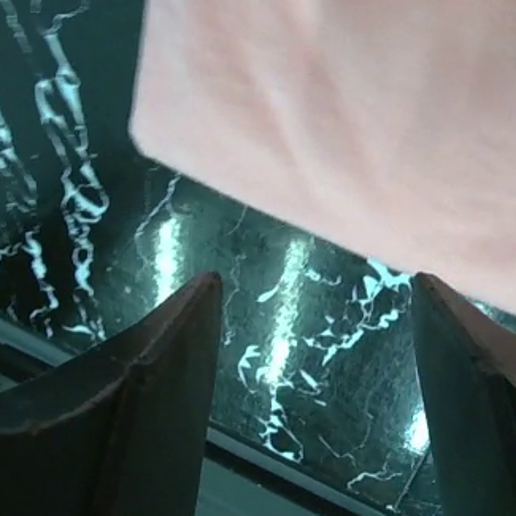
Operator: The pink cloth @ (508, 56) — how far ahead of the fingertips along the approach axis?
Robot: around 67 millimeters
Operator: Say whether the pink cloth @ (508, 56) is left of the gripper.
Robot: no
